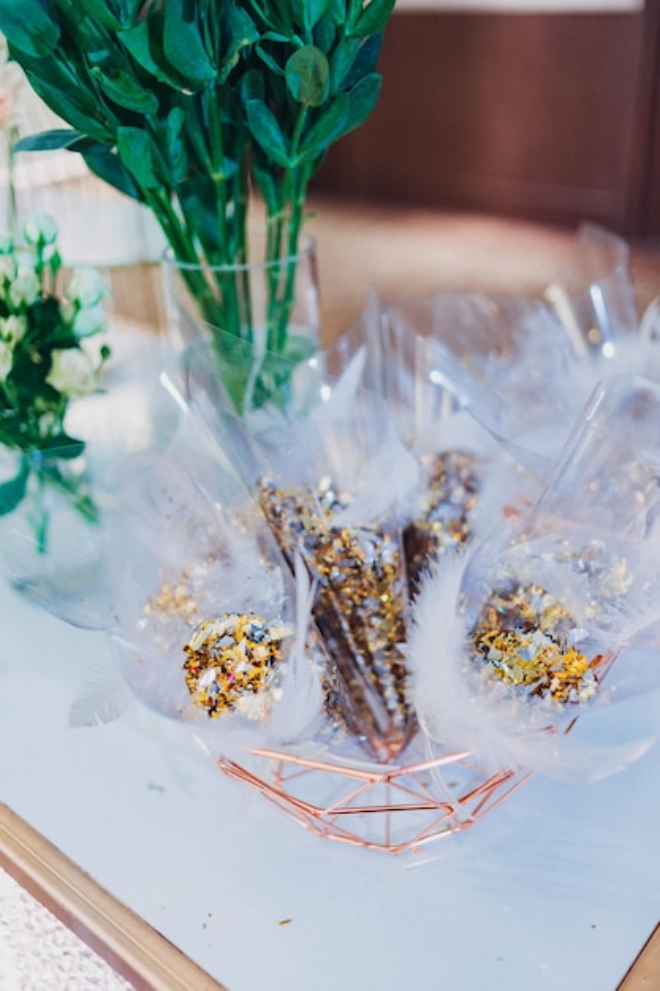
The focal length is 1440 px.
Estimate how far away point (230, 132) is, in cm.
89.4
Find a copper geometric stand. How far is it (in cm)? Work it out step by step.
Location: (377, 797)
Opposite edges: (219, 765), (504, 800)
Span in the image = sqrt((504 - 219)^2 + (800 - 765)^2) = 287 px
True span: about 14.6 cm
Distance from the camera = focal length * true span / span in the image = 1440 * 14.6 / 287 = 73.3 cm
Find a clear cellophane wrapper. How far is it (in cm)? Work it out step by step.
Location: (336, 527)
Opposite edges: (295, 372), (396, 755)
Span in the image = sqrt((396 - 295)^2 + (755 - 372)^2) = 396 px
True span: about 21.3 cm
Distance from the camera = focal length * true span / span in the image = 1440 * 21.3 / 396 = 77.5 cm
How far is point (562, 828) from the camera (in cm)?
72.6
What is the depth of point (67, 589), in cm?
72.8
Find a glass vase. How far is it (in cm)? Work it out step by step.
Location: (246, 317)
Opposite edges: (166, 315), (318, 320)
Span in the image = sqrt((318 - 166)^2 + (320 - 315)^2) = 152 px
True span: about 10.0 cm
Distance from the camera = focal length * true span / span in the image = 1440 * 10.0 / 152 = 94.7 cm
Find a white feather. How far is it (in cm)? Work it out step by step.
Location: (483, 703)
Opposite edges: (413, 627), (591, 779)
Span in the image = sqrt((591 - 413)^2 + (779 - 627)^2) = 234 px
True span: about 10.8 cm
Distance from the camera = focal length * true span / span in the image = 1440 * 10.8 / 234 = 66.5 cm
